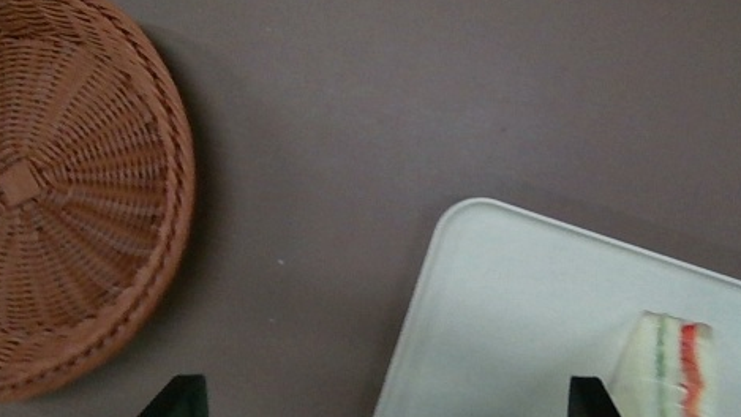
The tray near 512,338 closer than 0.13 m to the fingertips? No
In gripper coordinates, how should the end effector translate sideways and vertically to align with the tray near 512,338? 0.066 m right, then 0.099 m down
